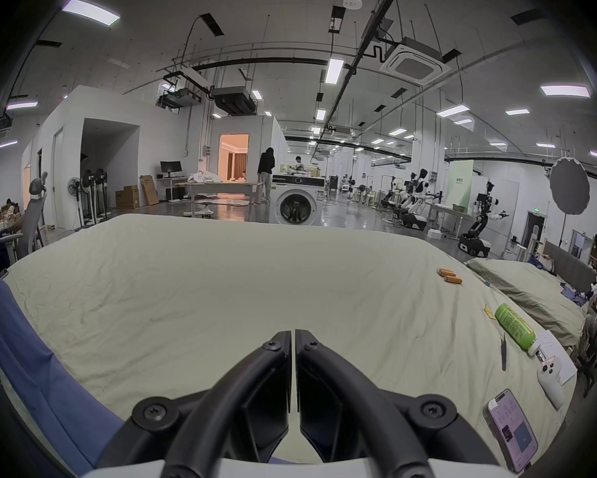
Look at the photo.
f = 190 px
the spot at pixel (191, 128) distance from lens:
544.6 centimeters.
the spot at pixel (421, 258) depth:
71.8 centimeters.
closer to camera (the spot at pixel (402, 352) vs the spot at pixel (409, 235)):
The spot at pixel (402, 352).
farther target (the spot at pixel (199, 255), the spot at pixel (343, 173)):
The spot at pixel (343, 173).
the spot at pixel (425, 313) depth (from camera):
36.4 centimeters.
